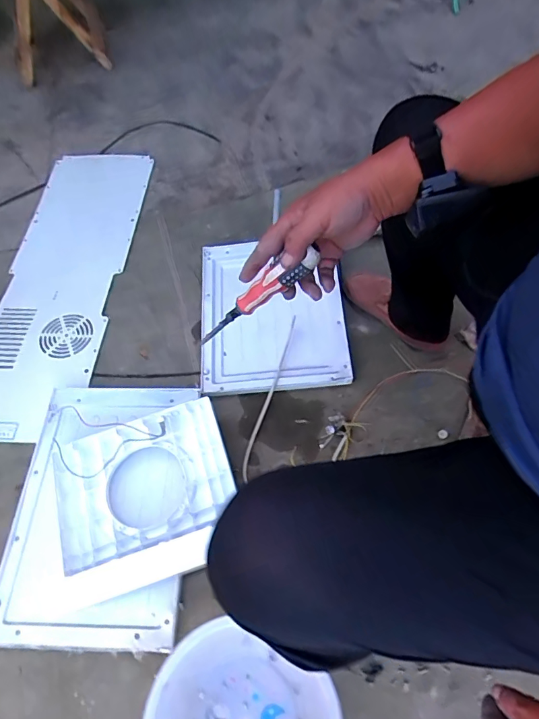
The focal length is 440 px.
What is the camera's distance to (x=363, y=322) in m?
0.92

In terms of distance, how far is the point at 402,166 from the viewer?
410 millimetres

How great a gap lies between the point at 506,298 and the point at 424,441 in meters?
0.47

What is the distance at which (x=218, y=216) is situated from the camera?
3.553 feet

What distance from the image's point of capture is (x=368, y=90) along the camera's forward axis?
1360 millimetres

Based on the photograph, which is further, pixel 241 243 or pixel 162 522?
pixel 241 243

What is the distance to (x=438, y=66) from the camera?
140.6 cm

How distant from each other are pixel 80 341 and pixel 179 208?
15.98 inches

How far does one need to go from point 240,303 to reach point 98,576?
458 millimetres

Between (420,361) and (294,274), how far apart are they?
0.49 metres

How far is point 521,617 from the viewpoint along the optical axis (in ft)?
0.92

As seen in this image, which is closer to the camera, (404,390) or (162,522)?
(162,522)

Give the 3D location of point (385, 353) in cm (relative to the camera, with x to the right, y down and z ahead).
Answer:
(23.6, -1.2, 89.4)

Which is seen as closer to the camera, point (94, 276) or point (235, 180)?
point (235, 180)

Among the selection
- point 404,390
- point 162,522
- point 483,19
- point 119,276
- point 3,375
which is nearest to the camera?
point 162,522

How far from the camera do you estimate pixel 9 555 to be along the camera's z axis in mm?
727

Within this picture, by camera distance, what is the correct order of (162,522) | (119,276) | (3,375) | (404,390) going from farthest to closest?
(119,276) > (3,375) > (404,390) > (162,522)

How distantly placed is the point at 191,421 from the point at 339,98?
1104 millimetres

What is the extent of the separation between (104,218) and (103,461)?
89.1 centimetres

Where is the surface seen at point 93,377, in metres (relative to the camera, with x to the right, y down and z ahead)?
(-0.361, 0.037, 0.895)

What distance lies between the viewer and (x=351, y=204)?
0.41 m

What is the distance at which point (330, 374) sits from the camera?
0.85 m

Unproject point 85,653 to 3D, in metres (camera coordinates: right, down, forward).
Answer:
(-0.280, 0.447, 0.664)
